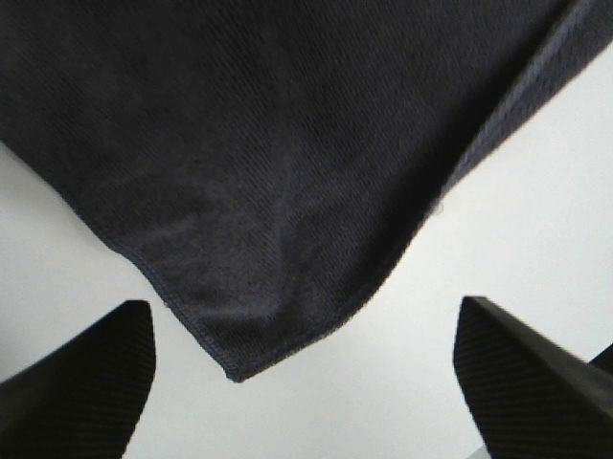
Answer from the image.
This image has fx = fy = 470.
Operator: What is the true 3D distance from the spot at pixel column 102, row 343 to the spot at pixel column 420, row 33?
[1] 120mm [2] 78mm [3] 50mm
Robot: [1]
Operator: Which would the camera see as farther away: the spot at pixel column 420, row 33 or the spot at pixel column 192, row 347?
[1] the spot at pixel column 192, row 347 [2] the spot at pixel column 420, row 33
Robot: [1]
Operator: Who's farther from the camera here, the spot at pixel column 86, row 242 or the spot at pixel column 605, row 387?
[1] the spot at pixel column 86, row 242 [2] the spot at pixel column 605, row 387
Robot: [1]
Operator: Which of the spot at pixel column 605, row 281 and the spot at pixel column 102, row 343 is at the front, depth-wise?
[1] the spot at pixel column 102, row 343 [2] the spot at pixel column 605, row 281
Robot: [1]
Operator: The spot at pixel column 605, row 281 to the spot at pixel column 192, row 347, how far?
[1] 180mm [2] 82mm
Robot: [1]
